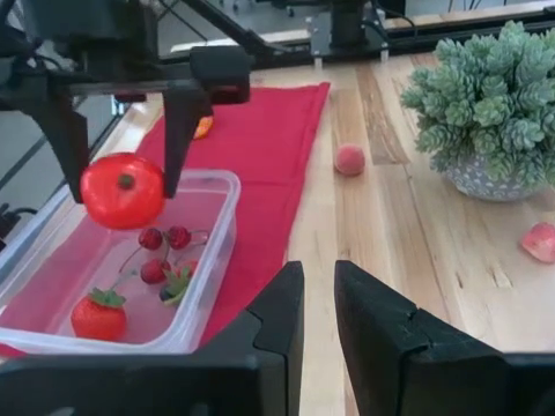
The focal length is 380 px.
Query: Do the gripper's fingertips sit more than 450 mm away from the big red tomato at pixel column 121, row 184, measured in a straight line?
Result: no
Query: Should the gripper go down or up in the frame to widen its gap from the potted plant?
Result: down
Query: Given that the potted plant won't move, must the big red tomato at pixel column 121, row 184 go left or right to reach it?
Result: right
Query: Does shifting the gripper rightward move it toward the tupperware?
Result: no
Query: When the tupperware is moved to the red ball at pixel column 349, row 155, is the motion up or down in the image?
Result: up
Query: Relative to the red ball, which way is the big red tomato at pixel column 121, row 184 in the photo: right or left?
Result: left
